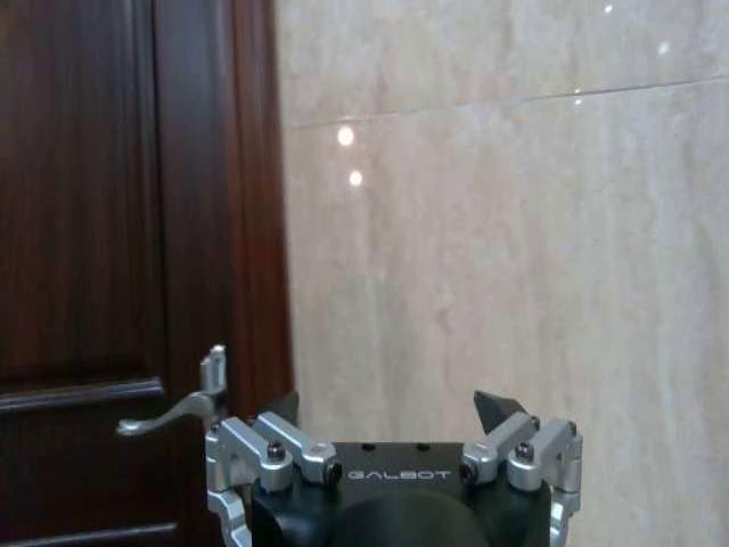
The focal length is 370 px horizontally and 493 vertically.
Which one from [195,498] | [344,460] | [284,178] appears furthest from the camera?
[195,498]

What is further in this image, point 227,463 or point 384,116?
point 384,116

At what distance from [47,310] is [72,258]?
6.2 centimetres

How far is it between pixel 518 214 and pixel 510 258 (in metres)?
0.035

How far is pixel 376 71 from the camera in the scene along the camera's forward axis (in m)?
0.396

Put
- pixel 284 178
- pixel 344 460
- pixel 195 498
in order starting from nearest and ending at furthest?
pixel 344 460, pixel 284 178, pixel 195 498

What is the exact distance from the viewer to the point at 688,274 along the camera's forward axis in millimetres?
383

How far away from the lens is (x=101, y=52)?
0.504 metres

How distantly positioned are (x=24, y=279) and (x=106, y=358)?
13.8 cm

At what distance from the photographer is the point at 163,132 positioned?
49.9 cm

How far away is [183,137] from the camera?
1.634 ft

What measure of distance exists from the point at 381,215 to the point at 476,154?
0.112 meters

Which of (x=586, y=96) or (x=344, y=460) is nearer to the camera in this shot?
(x=344, y=460)

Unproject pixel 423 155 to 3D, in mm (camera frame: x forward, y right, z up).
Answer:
(392, 58, 97)

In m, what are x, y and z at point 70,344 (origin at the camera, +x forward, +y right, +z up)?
(0.494, -0.400, -0.067)

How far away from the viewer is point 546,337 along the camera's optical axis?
38.5 cm

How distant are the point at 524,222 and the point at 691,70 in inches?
8.39

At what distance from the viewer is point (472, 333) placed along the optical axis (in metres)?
0.386

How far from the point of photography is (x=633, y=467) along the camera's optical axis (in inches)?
14.94

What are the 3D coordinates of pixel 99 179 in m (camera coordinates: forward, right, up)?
(0.500, -0.364, 0.100)

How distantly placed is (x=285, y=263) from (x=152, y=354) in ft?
0.837

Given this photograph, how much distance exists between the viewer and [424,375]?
0.386 m

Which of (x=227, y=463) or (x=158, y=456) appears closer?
(x=227, y=463)
